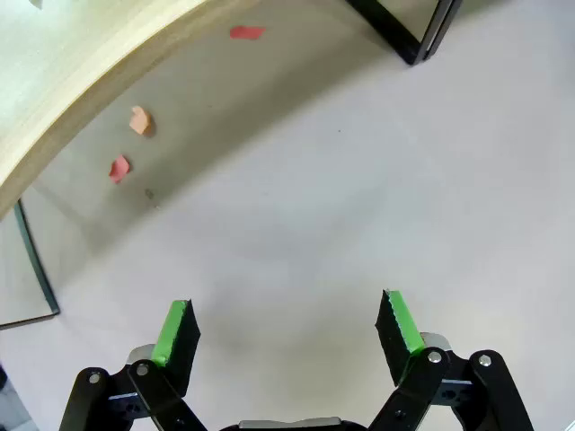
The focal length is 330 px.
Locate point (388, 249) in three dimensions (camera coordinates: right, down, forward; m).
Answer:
(0.071, 0.021, 0.227)

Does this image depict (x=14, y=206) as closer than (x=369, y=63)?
No

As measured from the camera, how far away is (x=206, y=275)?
9.40 inches

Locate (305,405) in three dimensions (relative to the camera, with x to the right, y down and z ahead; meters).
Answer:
(0.012, 0.143, 0.224)

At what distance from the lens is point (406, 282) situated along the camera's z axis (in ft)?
0.734

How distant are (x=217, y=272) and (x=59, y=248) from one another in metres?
0.167

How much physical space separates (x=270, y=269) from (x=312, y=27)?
204mm

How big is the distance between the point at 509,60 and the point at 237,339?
339 mm

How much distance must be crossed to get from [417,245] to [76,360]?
12.65 inches

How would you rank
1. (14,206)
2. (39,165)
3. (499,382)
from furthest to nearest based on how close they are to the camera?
(14,206)
(39,165)
(499,382)

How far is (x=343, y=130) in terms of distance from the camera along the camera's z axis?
0.774ft

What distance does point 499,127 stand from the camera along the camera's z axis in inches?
8.78

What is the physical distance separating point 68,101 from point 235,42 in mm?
205

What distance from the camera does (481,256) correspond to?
0.718ft

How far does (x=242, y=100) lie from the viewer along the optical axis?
246mm

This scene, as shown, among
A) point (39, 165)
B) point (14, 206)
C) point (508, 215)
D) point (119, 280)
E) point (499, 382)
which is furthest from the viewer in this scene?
point (14, 206)

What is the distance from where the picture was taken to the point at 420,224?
8.88 inches

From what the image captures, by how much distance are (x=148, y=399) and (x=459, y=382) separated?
0.095 m

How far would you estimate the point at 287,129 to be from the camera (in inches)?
9.45

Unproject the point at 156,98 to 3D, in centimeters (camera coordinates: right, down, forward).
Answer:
(-11.6, -10.6, 25.5)

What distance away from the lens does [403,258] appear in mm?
225

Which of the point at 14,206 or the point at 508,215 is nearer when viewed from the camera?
the point at 508,215

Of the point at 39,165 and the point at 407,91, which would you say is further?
the point at 407,91
